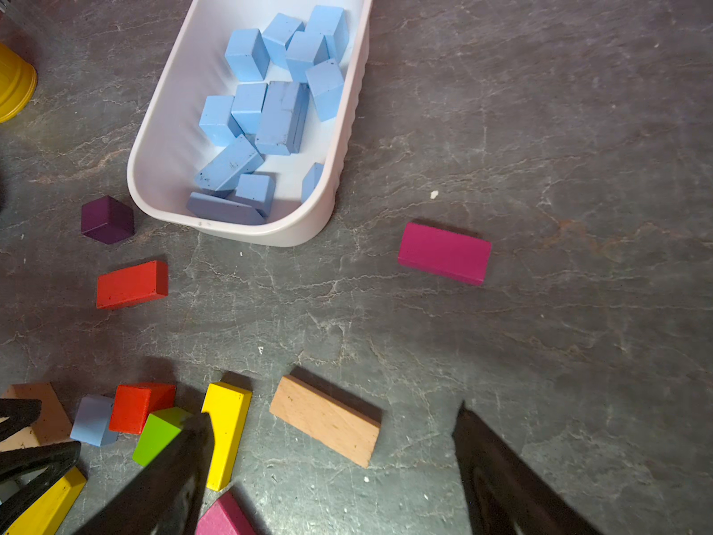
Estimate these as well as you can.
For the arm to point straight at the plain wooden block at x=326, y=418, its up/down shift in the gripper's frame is 9 cm down.
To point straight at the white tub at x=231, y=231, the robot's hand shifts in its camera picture up.
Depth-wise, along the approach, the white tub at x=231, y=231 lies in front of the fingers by 12 cm.
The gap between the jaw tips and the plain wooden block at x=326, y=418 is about 12 cm.
